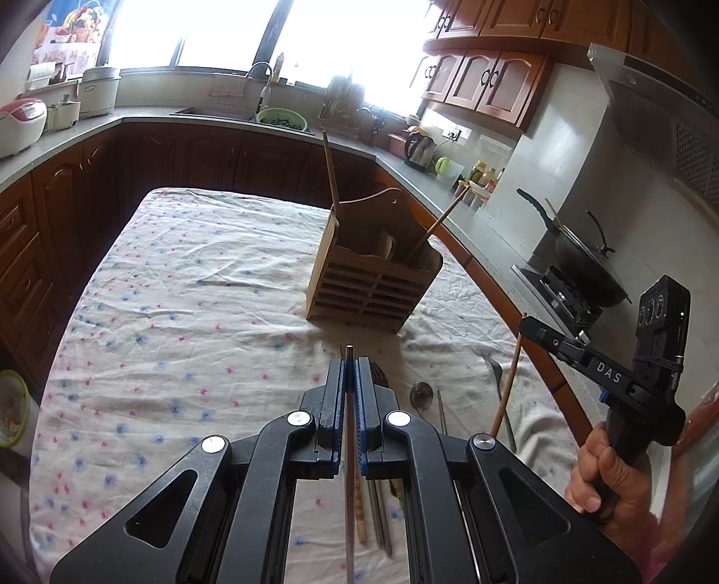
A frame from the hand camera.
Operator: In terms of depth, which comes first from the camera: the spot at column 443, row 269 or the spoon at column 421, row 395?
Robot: the spoon at column 421, row 395
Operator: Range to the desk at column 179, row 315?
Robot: 0.294 meters
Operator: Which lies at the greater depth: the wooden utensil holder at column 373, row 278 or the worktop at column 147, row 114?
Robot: the worktop
